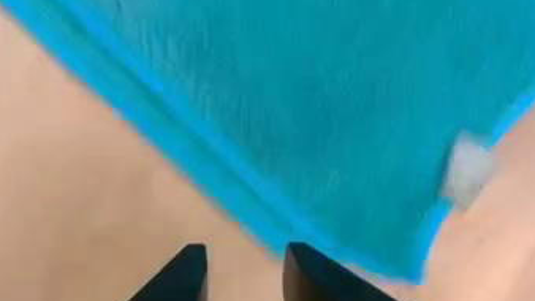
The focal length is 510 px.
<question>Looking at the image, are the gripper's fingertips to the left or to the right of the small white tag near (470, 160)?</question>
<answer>left</answer>
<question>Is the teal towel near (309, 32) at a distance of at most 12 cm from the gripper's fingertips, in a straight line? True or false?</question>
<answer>true</answer>
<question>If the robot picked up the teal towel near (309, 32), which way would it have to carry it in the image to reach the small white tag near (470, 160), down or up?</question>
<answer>down</answer>
